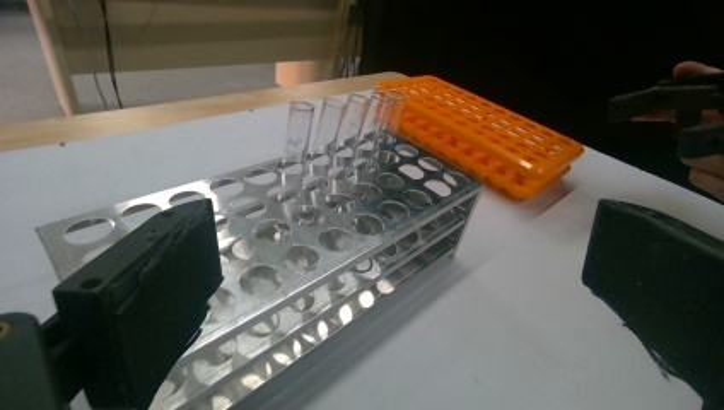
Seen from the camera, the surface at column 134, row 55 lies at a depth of 135.1 centimeters.
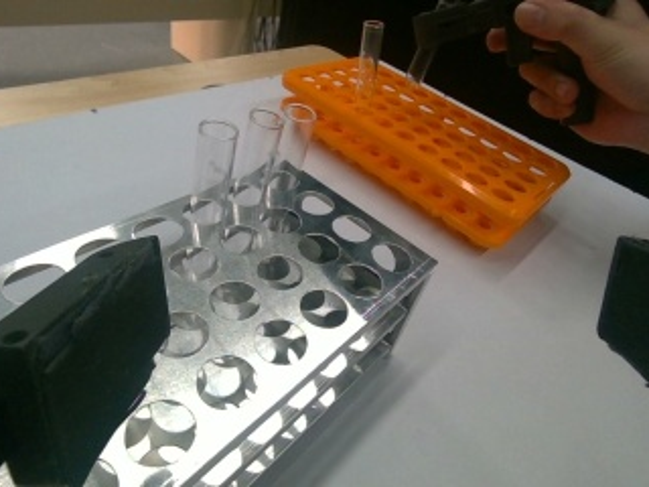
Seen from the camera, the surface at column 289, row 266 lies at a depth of 18.1 centimeters.
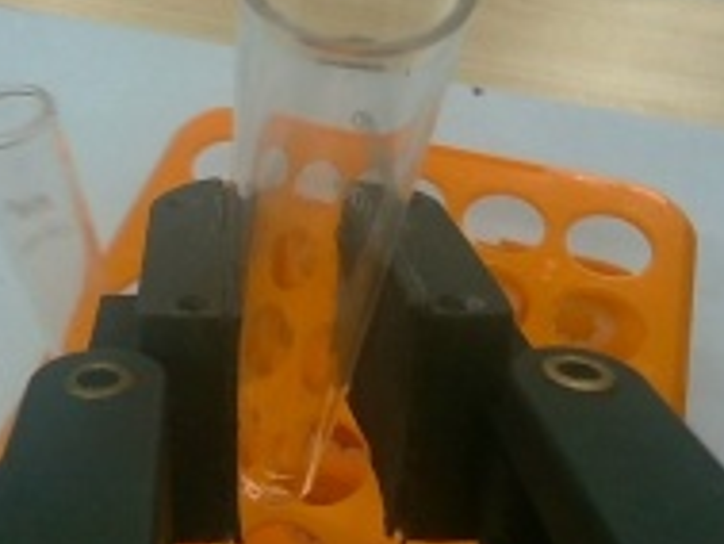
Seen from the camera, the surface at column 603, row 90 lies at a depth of 32.3 centimeters.
